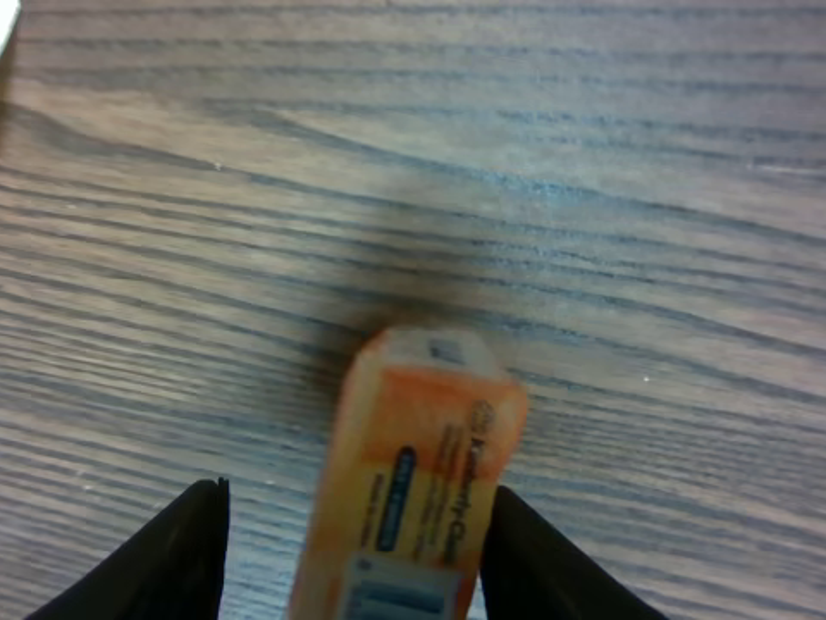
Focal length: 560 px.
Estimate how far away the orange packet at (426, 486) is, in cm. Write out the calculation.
Physical span ≈ 2.4 cm
Opposite edges: (328, 462), (492, 503)
Apparent span = √((492 - 328)² + (503 - 462)²) = 169 px
Depth = focal length × physical span / apparent span = 560 × 2.4 / 169 = 8.0 cm
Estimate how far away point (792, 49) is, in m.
0.115
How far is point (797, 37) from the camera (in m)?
0.115
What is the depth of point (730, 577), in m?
0.120
